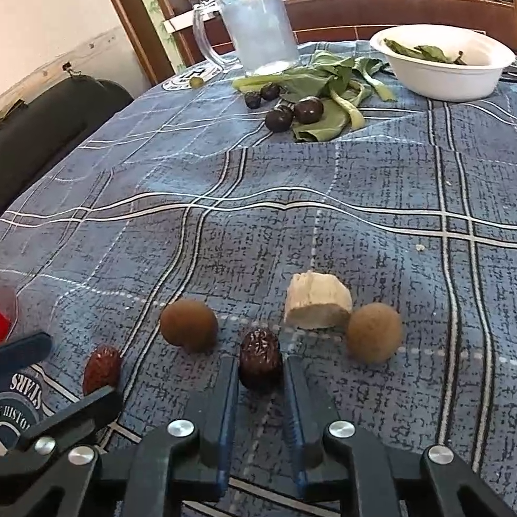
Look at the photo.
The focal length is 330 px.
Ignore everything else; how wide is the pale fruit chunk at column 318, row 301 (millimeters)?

~26 millimeters

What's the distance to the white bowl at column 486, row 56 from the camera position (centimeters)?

~20.4 centimeters

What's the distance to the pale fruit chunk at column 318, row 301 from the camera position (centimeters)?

~11.9 centimeters

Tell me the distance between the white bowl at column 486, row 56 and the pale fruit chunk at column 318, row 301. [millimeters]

~331 millimeters

